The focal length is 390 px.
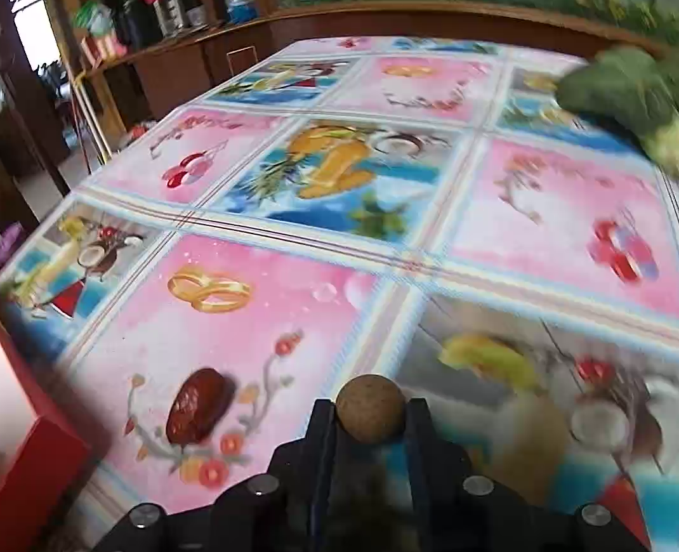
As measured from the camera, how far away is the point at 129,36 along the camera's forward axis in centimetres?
119.3

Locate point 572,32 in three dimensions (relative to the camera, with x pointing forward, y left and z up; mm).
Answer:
(752, -595, 674)

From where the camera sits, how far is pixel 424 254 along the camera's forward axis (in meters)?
0.176

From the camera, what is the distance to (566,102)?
25.9cm

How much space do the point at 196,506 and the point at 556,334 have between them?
150 mm

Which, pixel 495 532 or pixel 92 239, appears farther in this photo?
pixel 92 239

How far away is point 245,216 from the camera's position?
0.220m

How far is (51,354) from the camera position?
0.565 ft

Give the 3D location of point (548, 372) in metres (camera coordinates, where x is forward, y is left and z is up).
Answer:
(0.125, -0.076, -0.034)

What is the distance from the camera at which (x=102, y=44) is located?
4.291ft

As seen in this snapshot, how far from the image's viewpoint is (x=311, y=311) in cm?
16.3

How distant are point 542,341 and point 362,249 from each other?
0.091m

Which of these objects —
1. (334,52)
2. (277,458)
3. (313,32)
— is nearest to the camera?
(277,458)

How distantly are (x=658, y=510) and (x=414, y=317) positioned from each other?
122 mm

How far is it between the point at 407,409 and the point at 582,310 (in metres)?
0.091

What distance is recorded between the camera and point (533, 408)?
11.7 centimetres

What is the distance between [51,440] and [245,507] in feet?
0.306

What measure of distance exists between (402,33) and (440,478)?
121.0cm

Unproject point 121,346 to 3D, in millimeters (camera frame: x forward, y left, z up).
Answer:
(168, 108, -32)

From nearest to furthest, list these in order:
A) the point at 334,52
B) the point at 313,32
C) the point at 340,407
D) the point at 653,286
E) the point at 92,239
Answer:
the point at 340,407 → the point at 653,286 → the point at 92,239 → the point at 334,52 → the point at 313,32

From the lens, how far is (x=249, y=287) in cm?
17.9

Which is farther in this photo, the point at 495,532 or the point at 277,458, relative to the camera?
the point at 277,458

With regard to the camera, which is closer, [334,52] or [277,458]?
[277,458]
